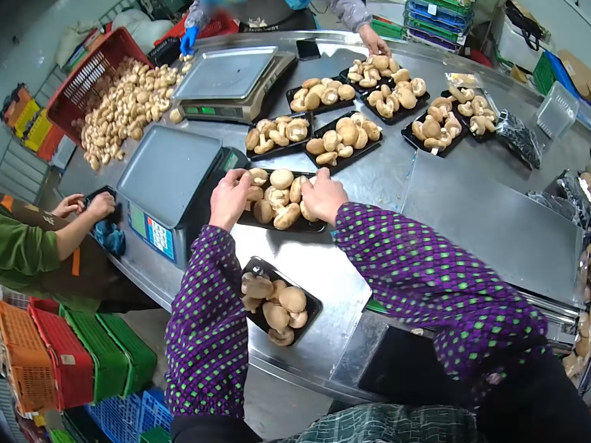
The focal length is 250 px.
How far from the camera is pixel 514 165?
50.6 cm

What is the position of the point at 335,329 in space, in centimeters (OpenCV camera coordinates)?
(8.4, 23.4, 49.2)

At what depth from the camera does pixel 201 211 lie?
0.575m

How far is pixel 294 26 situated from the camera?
2.766 ft

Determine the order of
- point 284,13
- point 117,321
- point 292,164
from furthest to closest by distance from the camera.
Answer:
1. point 117,321
2. point 284,13
3. point 292,164

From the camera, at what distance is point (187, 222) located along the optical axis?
0.534m

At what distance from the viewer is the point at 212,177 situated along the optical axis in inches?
22.89

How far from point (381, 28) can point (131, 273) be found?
2.533 meters

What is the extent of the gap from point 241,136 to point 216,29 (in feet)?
6.196

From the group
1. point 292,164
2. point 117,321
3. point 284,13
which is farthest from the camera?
point 117,321

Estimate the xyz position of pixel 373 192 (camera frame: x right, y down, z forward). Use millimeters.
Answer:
(185, -69, 565)

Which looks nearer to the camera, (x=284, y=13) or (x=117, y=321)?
(x=284, y=13)

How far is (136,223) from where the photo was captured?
62.4 centimetres

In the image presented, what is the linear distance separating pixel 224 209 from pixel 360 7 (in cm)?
82.1

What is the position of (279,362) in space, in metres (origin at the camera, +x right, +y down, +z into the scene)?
(-0.041, 0.330, 0.507)

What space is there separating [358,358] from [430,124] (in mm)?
552

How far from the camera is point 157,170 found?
57.4 centimetres

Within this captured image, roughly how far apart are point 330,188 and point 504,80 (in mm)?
1009

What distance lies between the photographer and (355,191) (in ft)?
1.908

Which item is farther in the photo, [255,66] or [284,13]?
[284,13]

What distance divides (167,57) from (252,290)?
51.96 inches

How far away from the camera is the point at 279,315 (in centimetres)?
45.6
